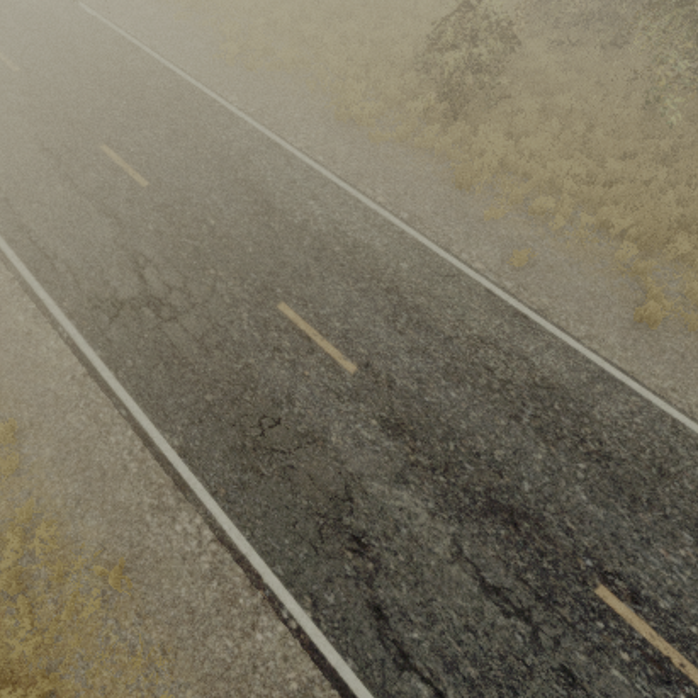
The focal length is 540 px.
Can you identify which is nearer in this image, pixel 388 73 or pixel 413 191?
pixel 413 191

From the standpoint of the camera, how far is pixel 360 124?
15.3m

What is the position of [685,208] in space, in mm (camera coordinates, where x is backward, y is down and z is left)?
(-13441, -3085, -7339)

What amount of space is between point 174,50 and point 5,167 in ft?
22.8

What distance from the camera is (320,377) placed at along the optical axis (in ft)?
34.1

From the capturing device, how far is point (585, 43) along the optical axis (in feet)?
57.0

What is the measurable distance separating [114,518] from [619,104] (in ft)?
52.9

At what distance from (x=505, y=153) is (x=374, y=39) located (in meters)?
6.44

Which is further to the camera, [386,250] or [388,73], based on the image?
[388,73]

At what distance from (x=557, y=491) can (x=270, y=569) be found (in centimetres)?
489

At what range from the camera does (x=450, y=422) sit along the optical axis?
1002 cm

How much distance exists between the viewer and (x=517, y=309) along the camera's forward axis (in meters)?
11.7

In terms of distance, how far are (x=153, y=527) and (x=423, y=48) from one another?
1442 cm

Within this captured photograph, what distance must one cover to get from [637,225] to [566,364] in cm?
435

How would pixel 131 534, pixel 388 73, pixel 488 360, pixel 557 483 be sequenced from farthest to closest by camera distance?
pixel 388 73
pixel 488 360
pixel 557 483
pixel 131 534

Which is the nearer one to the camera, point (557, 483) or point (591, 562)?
point (591, 562)

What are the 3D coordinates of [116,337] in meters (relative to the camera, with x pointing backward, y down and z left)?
(-10.76, -0.24, 4.86)

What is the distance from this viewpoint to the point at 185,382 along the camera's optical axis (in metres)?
10.2

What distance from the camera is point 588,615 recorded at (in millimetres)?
8352

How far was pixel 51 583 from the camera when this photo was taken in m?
8.20

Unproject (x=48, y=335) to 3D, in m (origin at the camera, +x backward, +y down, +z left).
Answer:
(-10.89, -0.29, 6.45)

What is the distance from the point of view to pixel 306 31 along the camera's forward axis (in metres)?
17.8

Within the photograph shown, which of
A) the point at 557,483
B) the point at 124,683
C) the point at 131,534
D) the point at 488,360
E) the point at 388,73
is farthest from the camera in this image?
the point at 388,73
